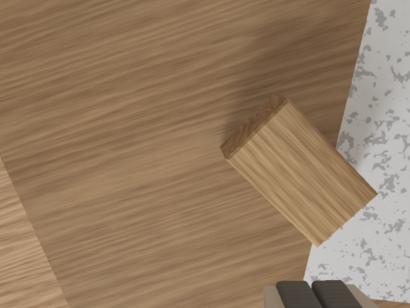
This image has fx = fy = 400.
Q: What's the camera's distance to the block at (297, 170)?
A: Roughly 7.7 inches from the viewpoint.
Q: Straight-line distance, the point at (73, 118) to the block at (297, 170)?
A: Looks like 4.8 inches.
Q: Which of these is closer to the viewer: the point at (67, 92) or the point at (277, 273)?
A: Closer: the point at (67, 92)
